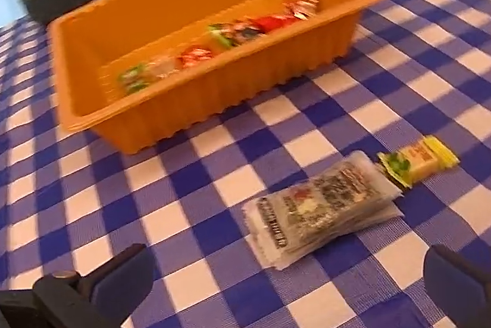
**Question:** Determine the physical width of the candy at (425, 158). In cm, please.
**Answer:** 2.4 cm

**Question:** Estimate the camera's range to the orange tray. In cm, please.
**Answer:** 45.6 cm

